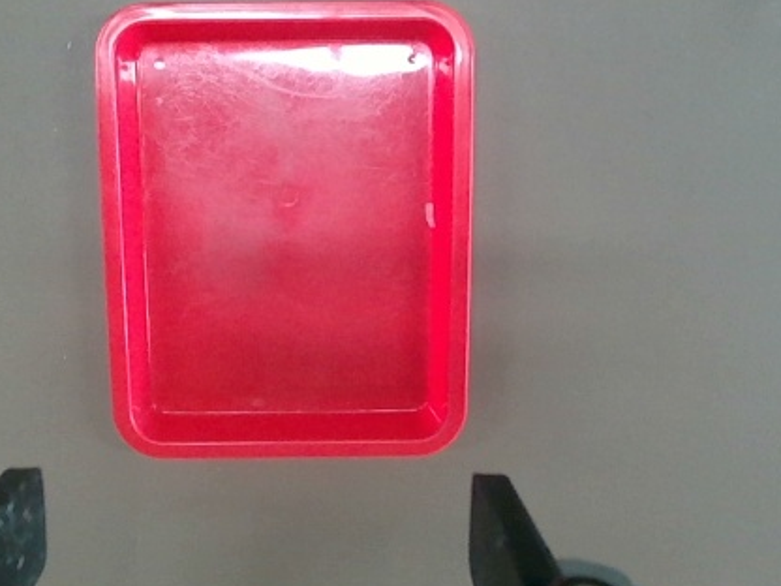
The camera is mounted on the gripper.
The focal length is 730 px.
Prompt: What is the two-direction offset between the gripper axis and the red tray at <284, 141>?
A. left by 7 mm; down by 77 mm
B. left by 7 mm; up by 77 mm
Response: B

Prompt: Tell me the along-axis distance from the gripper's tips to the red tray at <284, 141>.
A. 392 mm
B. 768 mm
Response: A

